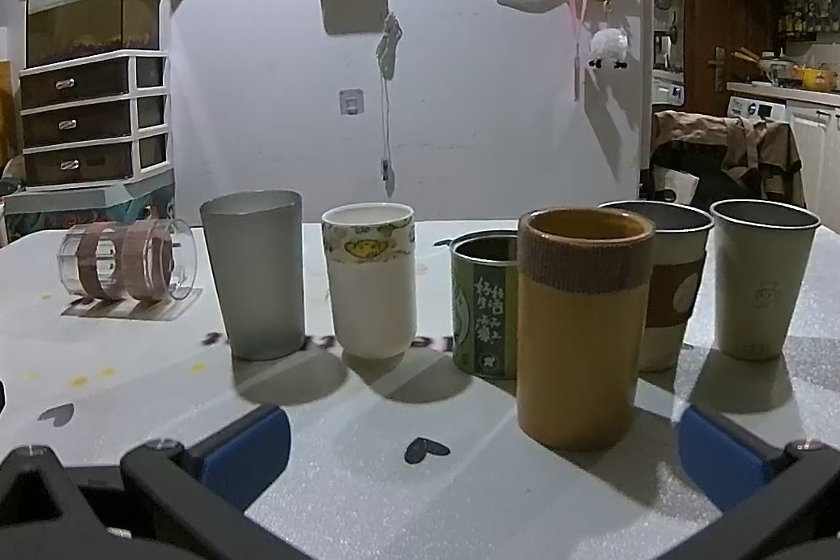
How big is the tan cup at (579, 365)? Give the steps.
Physical span ≈ 13.5 cm
Endpoints: (575, 452), (587, 207)
Apparent span = √((587 − 575)² + (452 − 207)²) = 245 px
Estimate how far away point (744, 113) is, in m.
2.86
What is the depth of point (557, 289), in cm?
28.8
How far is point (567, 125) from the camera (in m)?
1.32
